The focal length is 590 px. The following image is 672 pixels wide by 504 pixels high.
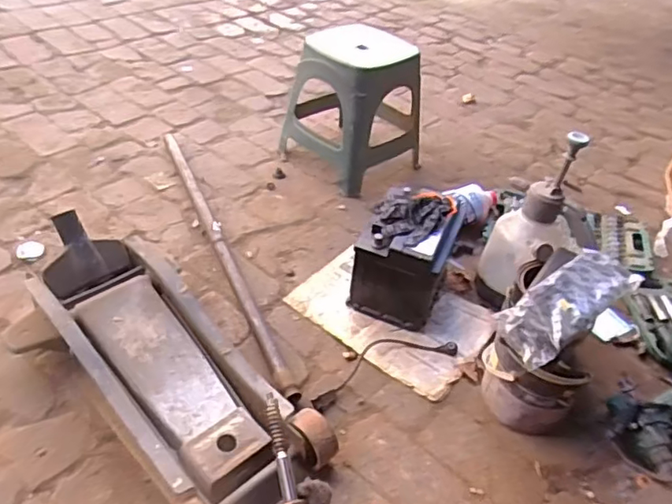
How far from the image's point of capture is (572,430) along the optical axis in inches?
39.39

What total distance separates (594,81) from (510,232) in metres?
1.10

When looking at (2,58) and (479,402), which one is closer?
(479,402)

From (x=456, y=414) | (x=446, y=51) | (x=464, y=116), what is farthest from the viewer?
(x=446, y=51)

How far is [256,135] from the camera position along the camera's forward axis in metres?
1.62

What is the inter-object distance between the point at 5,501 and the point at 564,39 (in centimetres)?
221.1

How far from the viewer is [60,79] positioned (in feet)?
5.79

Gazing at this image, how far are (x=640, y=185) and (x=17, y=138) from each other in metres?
1.64

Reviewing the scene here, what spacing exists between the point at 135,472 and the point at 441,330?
2.016 feet

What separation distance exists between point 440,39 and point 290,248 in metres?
1.26

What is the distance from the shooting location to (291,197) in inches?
56.08

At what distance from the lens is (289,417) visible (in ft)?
2.94

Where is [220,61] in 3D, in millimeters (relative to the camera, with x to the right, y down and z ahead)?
(-376, -622, 1929)

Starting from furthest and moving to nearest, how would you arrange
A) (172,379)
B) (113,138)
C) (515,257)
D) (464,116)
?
1. (464,116)
2. (113,138)
3. (515,257)
4. (172,379)

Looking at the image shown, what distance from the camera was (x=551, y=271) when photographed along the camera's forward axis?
1045 millimetres

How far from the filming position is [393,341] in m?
1.13

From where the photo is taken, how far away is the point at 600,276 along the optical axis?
99.5cm

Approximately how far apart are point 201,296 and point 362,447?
1.453 ft

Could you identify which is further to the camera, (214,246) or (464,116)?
(464,116)

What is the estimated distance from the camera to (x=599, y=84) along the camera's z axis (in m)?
1.95

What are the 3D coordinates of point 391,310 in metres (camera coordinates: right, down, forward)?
(0.110, 0.115, 1.160)

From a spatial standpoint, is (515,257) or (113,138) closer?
(515,257)

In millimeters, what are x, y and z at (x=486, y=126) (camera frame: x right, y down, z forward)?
(434, -363, 1702)
